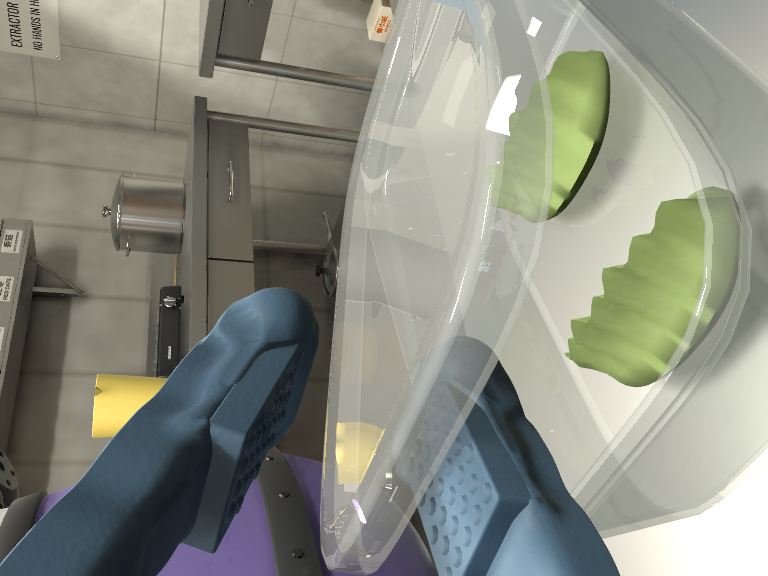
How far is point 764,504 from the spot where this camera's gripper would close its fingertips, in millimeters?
91

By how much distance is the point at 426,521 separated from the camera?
4.67 inches

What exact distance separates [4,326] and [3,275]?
0.595 feet

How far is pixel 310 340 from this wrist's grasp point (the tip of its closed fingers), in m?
0.02

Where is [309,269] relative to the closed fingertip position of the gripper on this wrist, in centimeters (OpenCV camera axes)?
(-29.2, -9.1, 269.4)

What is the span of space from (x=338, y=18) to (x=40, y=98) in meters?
1.21

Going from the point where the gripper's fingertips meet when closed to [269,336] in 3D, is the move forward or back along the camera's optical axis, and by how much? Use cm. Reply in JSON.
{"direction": "back", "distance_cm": 1.9}

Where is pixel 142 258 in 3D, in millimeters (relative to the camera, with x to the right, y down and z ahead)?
(-891, -109, 2617)

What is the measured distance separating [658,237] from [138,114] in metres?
3.04

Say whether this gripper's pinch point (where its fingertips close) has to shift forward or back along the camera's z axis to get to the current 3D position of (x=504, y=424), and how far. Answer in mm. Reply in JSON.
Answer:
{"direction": "back", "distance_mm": 19}

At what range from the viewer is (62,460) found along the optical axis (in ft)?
6.99

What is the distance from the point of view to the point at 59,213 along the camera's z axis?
8.583 ft

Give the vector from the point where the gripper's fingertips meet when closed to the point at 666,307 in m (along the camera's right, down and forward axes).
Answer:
(0.067, -0.013, 0.022)

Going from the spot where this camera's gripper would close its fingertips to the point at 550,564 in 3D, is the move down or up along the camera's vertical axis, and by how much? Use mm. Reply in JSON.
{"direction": "down", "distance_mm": 19}

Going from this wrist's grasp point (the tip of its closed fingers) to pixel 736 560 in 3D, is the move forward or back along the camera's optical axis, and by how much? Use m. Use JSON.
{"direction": "forward", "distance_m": 0.020}

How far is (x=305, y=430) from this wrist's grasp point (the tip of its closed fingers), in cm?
235.7

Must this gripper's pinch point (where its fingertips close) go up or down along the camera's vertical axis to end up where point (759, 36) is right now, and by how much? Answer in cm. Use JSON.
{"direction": "up", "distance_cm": 7.4}

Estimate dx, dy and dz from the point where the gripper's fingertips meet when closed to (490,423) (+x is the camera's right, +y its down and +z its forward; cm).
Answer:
(2.2, 0.4, -2.0)

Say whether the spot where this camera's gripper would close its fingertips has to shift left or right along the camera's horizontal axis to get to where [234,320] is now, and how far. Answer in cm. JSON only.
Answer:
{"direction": "left", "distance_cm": 2.0}

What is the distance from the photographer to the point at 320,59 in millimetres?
2802
